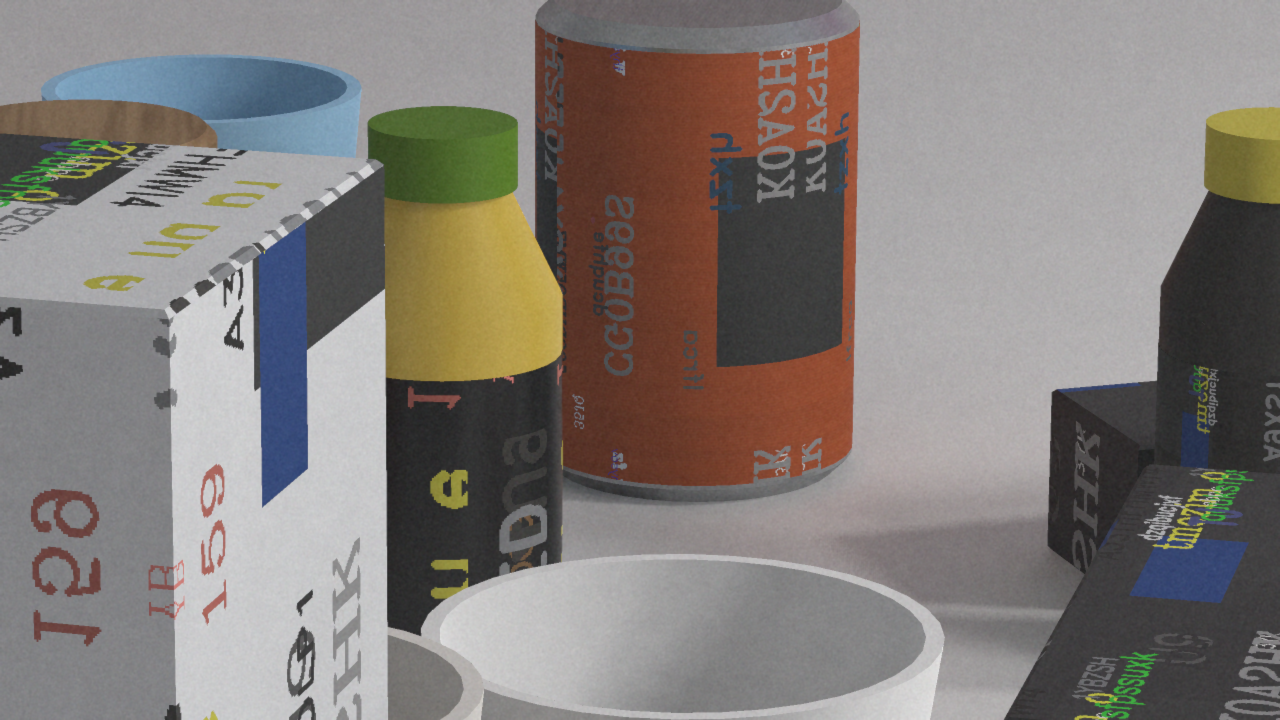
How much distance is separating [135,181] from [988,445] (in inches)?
25.98

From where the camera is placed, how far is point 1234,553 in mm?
597

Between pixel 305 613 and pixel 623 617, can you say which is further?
pixel 623 617

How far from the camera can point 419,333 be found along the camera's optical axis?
1045 mm

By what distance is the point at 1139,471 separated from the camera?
1.121m

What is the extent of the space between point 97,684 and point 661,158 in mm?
624

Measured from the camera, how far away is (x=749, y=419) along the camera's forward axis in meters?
1.198

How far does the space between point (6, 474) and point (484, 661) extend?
0.312m

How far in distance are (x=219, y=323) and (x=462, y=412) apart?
48.2cm

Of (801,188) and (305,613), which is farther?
(801,188)

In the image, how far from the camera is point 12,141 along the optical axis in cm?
62.7

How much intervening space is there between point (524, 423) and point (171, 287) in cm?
49.6

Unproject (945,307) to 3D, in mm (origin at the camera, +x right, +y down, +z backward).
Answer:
(79, -14, -1374)

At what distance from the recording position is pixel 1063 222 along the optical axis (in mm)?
1464

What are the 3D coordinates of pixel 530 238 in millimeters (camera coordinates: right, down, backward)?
(-22, -24, -1060)

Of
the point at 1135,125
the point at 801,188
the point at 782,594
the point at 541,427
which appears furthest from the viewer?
the point at 1135,125

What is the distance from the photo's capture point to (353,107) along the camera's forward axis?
111.3 centimetres

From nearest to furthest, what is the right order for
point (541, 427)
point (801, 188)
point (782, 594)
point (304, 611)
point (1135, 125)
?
point (304, 611), point (782, 594), point (541, 427), point (801, 188), point (1135, 125)

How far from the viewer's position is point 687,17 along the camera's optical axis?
1.188 m

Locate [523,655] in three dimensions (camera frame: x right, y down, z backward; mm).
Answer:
(-19, 49, -877)

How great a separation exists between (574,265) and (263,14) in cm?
54.8

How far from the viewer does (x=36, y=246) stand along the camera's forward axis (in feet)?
1.898
